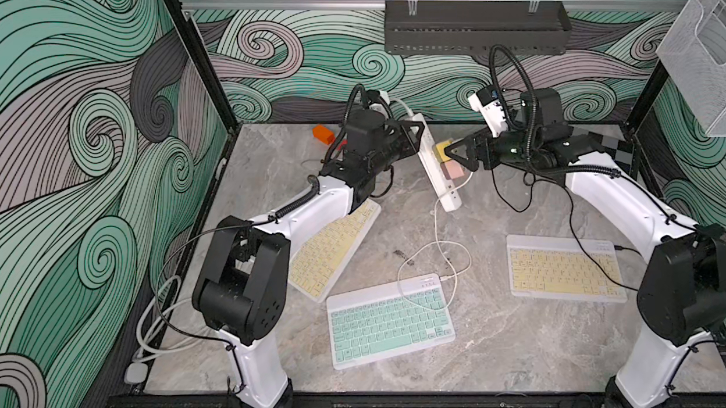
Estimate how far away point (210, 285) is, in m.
0.503
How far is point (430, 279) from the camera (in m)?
0.928
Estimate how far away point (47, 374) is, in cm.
64.9
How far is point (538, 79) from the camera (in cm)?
117.5
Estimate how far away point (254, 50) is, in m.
1.103
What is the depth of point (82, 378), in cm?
71.9
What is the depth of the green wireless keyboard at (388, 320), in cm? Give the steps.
Edge pixels: (328, 334), (449, 306)
Real size ≈ 25.4 cm
Apparent size = √((449 − 328)² + (334 − 306)²) = 124 px
Focal length ≈ 420 px
Distance from the camera = focal length × real size / apparent size = 420 × 25.4 / 124 = 86.0 cm
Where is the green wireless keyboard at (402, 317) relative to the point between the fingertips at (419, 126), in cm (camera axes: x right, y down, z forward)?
-3.5, 39.8, -2.5
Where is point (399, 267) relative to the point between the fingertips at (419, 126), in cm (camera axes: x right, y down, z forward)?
-4.4, 30.9, 3.9
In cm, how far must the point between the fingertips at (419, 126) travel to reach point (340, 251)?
32.2
